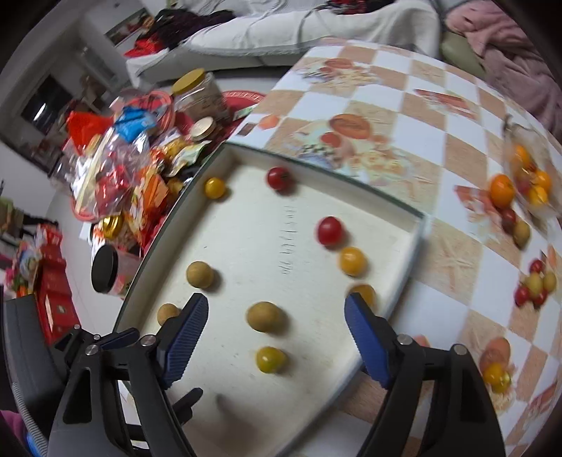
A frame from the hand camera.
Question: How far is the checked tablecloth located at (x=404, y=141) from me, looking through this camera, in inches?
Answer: 8

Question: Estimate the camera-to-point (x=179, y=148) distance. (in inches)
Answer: 19

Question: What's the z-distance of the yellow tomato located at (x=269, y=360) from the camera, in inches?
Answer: 6

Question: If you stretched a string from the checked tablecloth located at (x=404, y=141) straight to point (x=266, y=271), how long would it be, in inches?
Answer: 8

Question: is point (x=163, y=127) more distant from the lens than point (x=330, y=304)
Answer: yep

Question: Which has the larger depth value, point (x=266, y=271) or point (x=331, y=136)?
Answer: point (x=331, y=136)

